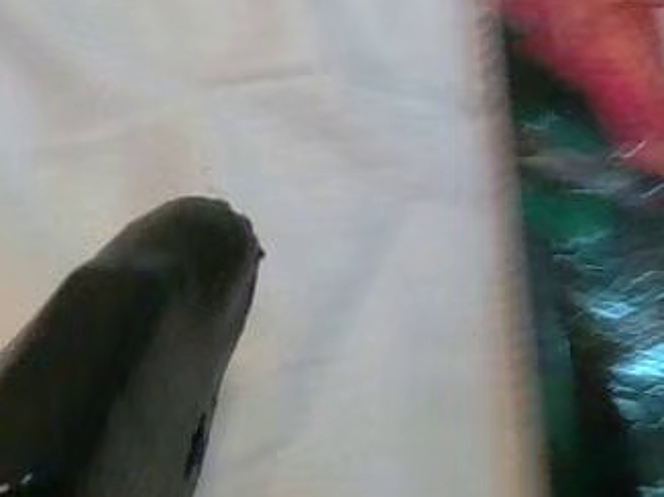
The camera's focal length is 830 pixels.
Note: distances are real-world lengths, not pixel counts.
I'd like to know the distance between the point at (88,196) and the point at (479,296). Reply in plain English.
Estimated: 0.072 meters.

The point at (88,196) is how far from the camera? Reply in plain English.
Around 0.150 meters.

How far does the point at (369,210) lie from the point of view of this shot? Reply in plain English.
About 0.161 meters from the camera.

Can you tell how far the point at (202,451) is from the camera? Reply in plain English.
That's 0.094 meters.

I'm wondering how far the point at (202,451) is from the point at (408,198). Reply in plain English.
About 0.082 meters, straight-line.

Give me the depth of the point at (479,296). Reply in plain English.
Somewhere near 0.157 meters.

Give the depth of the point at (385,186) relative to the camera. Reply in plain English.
Its depth is about 0.165 meters.

